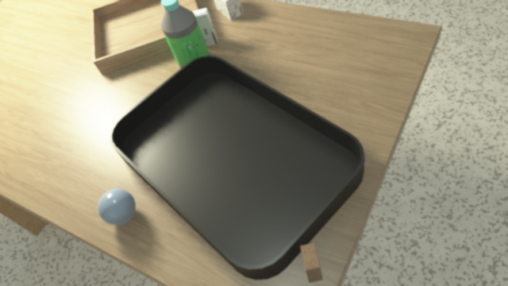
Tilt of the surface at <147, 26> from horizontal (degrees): 0
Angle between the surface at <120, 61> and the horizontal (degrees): 90
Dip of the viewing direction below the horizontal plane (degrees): 52
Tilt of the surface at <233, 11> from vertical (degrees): 0
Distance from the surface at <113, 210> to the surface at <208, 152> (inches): 7
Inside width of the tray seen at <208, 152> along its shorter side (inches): 10
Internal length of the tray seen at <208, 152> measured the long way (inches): 15
